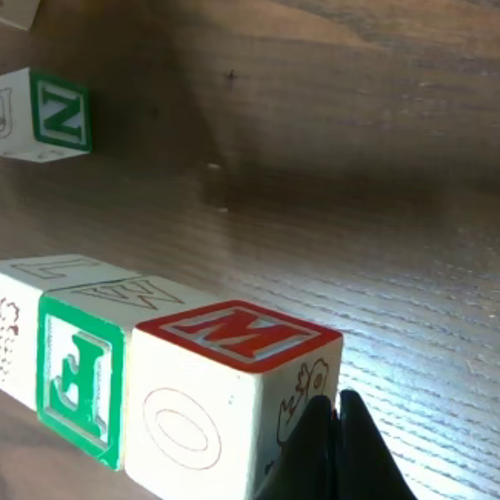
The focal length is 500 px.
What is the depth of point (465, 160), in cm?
16.1
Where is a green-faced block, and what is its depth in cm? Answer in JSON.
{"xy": [60, 99], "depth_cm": 20.5}
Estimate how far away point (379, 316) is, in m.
0.173
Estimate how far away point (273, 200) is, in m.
0.187
